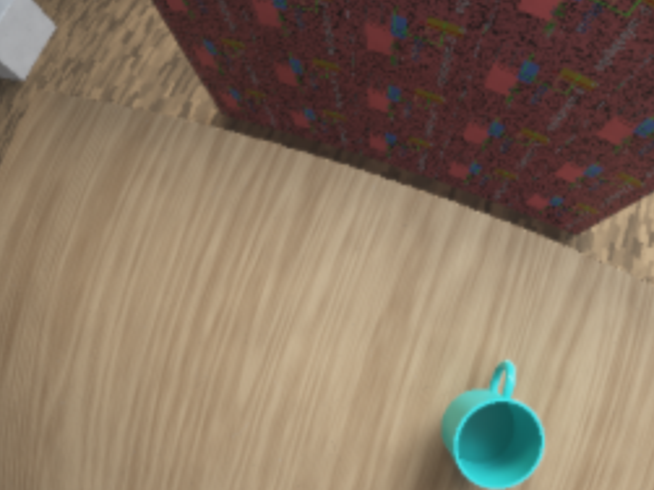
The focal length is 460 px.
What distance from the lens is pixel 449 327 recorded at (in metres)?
0.505

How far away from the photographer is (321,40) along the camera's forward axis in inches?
32.27

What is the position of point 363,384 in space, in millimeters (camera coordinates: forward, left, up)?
(503, -38, -155)

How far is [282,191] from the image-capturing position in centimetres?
56.4

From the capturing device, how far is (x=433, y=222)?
53.4cm

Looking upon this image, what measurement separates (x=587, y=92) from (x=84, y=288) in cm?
77.7

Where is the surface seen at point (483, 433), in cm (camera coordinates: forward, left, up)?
(47.0, -17.2, -21.3)

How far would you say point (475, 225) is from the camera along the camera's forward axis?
52.7 centimetres

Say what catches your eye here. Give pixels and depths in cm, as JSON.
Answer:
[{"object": "mug", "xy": [493, 433], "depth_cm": 46.8}]

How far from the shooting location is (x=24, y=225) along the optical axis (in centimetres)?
61.1

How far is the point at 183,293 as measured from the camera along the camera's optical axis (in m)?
0.553

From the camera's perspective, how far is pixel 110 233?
0.584 meters
